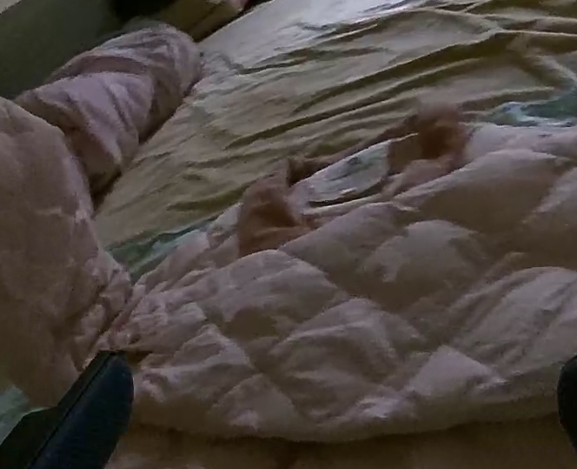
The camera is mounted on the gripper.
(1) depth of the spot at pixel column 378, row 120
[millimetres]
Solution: 611
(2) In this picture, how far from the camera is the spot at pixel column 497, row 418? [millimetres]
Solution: 231
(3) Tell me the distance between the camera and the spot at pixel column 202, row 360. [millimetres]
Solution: 370
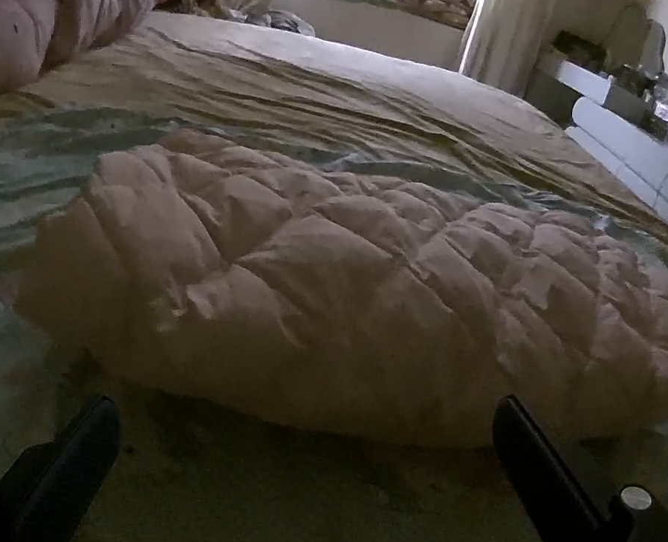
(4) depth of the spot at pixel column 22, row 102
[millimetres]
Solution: 616
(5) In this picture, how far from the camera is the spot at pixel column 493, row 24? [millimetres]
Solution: 2457
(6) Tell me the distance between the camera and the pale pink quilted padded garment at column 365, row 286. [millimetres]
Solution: 257
